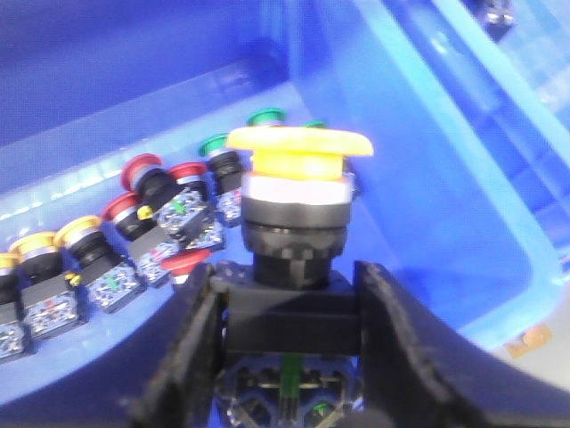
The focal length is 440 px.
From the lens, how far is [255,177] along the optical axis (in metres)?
0.101

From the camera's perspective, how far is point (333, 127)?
1.288 feet

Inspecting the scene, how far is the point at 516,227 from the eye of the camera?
0.760 ft

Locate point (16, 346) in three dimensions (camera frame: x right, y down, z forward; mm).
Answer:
(-195, 110, 319)

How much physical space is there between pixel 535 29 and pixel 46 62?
500mm

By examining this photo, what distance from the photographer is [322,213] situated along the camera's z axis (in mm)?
97

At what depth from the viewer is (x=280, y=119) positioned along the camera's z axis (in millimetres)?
400

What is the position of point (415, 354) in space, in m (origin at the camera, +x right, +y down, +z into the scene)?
(0.021, 0.026, 0.071)

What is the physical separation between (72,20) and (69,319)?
0.220 metres

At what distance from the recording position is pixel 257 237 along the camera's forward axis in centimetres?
10.0

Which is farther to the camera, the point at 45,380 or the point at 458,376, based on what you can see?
the point at 45,380

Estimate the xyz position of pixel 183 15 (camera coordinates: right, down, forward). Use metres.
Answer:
(-0.084, -0.147, 0.363)

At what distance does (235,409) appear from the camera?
0.326ft

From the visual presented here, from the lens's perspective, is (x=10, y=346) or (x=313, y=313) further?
(x=10, y=346)

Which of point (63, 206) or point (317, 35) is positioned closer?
point (317, 35)

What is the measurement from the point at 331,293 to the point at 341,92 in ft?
0.895

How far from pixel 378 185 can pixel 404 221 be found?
3.6 centimetres

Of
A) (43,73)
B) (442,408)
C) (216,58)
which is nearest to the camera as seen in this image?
(442,408)

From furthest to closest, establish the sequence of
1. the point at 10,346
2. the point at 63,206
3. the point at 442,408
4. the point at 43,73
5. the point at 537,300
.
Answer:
the point at 63,206
the point at 43,73
the point at 10,346
the point at 537,300
the point at 442,408

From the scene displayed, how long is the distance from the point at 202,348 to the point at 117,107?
38.5 cm

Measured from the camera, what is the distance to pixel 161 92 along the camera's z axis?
432 millimetres

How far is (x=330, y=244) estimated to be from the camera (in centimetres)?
10.0

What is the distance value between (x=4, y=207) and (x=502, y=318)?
390 millimetres
